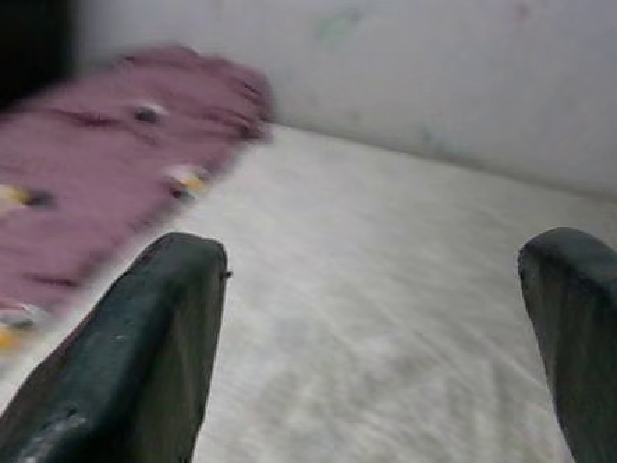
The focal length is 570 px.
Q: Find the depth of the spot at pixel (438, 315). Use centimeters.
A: About 83 centimeters from the camera.
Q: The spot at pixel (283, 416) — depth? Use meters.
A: Close to 0.64 meters.
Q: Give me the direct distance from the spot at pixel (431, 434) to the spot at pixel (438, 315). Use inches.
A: approx 9 inches
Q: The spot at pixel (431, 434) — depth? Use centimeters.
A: 64 centimeters from the camera.
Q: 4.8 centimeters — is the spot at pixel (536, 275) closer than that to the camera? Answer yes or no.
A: no
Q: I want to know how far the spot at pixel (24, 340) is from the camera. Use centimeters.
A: Its depth is about 68 centimeters.
